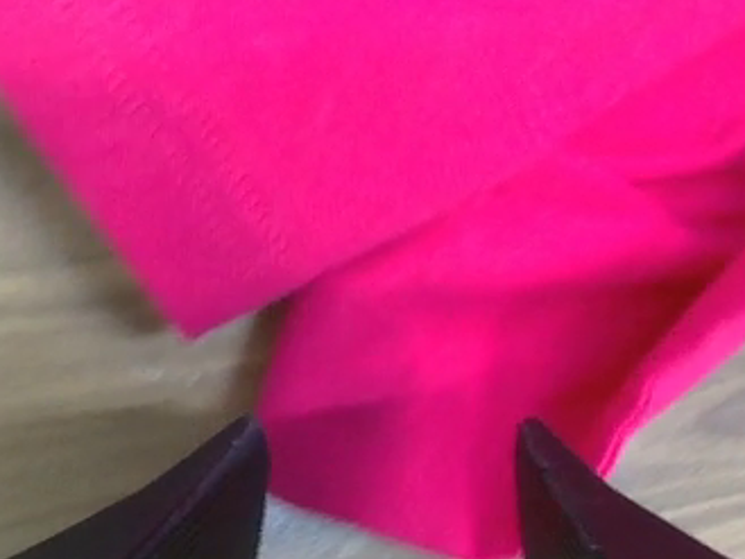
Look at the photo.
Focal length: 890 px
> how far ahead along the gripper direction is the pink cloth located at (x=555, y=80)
0.052 m
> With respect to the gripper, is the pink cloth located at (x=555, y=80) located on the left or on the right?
Right
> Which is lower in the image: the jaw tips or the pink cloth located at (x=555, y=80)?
The jaw tips
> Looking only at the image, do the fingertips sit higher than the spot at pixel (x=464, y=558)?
Yes
